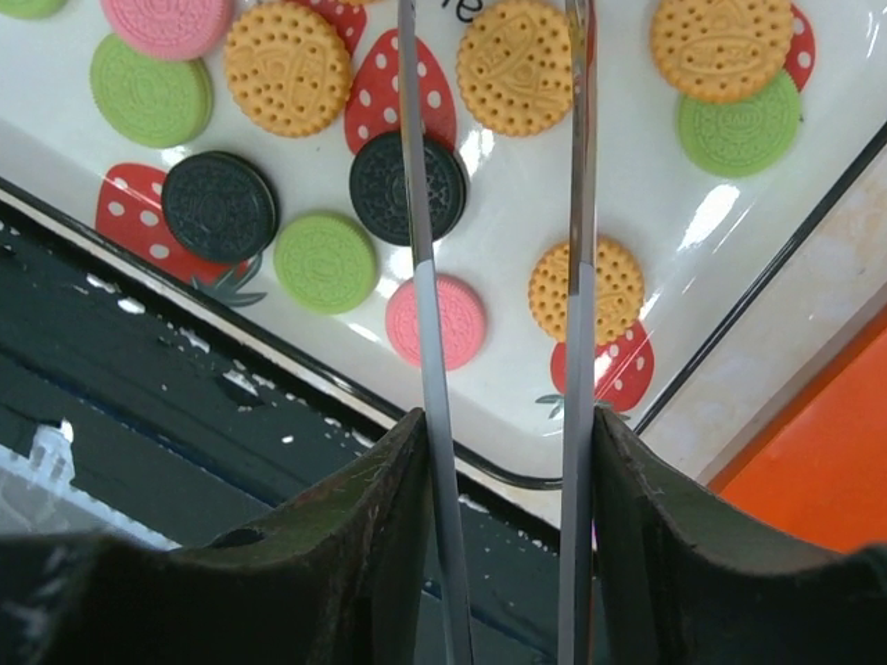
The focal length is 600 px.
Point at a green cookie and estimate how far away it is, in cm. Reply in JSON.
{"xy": [153, 93], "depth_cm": 23.4}
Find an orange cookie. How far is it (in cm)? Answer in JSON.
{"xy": [719, 40], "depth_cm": 21.0}
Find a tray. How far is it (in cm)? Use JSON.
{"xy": [713, 229], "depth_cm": 24.7}
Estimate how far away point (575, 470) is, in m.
0.130
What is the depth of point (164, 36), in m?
0.224
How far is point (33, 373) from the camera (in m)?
0.286
